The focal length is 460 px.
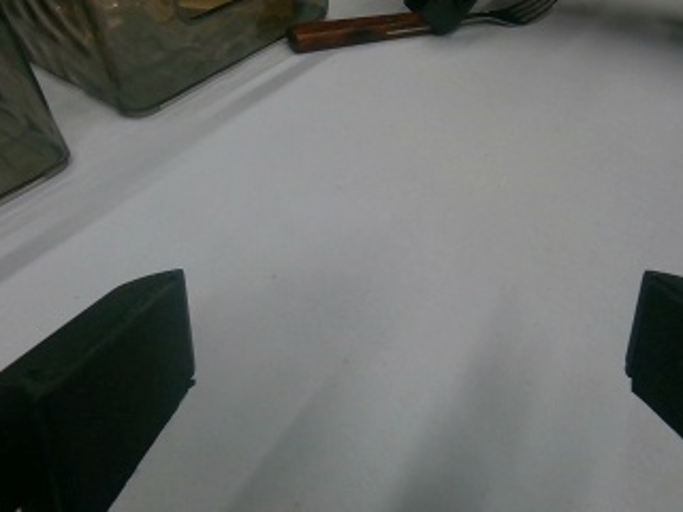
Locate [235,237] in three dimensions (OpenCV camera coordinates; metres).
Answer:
(-0.039, -0.007, 0.173)

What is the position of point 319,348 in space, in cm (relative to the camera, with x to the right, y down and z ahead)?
(-0.7, 2.9, 14.6)

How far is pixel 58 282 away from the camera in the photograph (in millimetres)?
156

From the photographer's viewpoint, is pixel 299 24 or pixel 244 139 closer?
pixel 244 139

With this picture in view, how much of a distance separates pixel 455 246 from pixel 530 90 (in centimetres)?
13.4

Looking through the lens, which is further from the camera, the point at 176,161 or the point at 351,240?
the point at 176,161

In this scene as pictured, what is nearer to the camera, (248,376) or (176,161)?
(248,376)

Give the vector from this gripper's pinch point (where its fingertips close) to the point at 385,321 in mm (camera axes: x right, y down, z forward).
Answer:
(-1, 14, 41)

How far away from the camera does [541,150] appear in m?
0.221

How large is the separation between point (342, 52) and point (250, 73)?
56 millimetres

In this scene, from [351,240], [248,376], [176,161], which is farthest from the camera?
[176,161]

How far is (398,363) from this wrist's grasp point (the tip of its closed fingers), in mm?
42

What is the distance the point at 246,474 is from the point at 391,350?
0.181ft

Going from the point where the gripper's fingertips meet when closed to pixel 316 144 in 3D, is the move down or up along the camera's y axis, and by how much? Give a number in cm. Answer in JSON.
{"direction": "up", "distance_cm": 5.8}

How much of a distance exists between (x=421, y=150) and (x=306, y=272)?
0.088m

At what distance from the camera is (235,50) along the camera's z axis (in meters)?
0.238

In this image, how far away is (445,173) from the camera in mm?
204

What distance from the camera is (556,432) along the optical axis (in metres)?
0.134

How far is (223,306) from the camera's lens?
0.154 meters

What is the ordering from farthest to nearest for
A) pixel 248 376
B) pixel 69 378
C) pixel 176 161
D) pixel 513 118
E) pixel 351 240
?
pixel 513 118, pixel 176 161, pixel 351 240, pixel 248 376, pixel 69 378

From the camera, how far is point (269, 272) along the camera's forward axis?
16.4 cm

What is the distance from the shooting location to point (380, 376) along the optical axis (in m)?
0.142

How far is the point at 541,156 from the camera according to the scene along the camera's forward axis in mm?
217

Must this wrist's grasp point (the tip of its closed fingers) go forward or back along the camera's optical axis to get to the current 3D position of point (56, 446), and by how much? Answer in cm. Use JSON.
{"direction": "back", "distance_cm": 5.7}

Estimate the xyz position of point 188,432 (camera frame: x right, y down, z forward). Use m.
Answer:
(-0.041, 0.048, 0.128)

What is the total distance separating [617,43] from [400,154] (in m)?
0.209

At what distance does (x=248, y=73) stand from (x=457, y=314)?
0.167m
